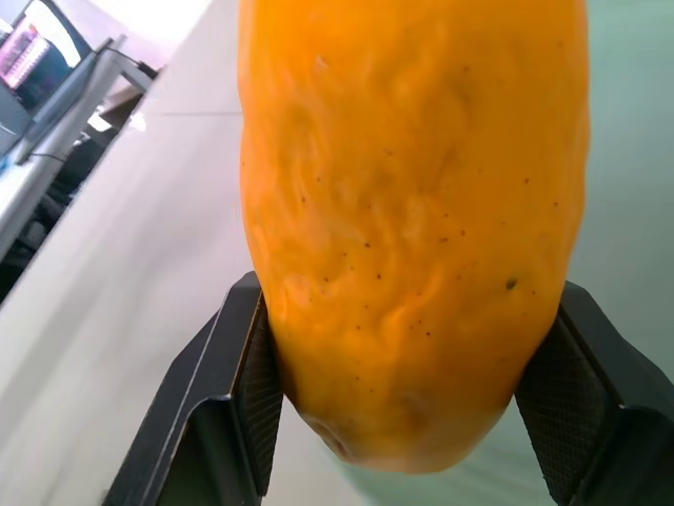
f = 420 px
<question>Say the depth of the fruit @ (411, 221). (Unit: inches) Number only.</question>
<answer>2.1</answer>
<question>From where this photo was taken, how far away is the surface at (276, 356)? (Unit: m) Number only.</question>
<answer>0.071</answer>
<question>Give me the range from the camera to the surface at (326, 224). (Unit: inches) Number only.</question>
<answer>2.2</answer>
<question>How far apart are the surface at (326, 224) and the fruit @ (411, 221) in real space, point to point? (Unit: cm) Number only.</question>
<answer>1.1</answer>
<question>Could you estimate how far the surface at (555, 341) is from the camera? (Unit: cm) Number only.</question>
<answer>6.7</answer>
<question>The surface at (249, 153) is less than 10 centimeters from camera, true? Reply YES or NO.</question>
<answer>YES</answer>
